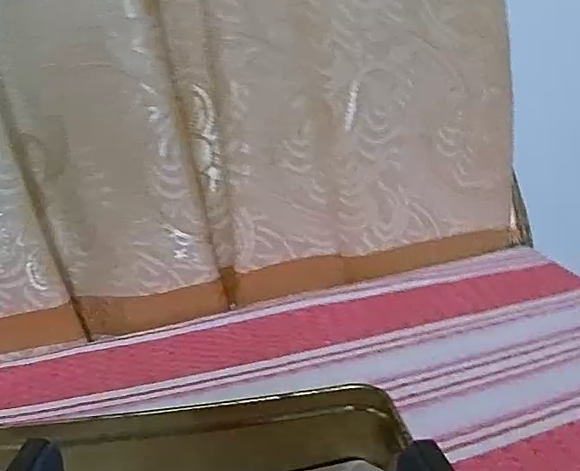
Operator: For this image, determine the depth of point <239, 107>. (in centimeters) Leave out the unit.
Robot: 32.8
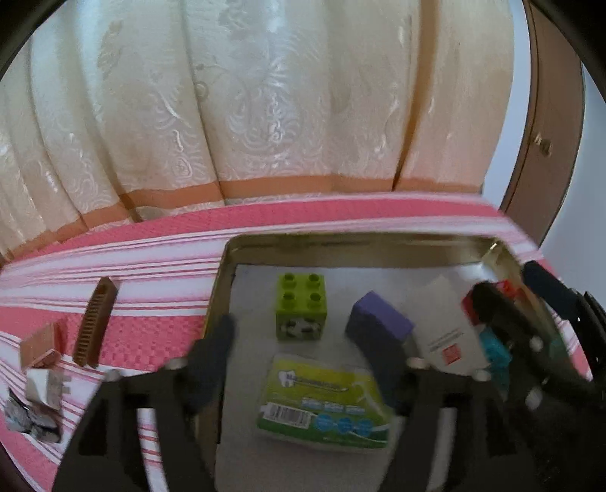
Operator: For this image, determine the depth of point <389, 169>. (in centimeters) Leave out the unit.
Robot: 32.0
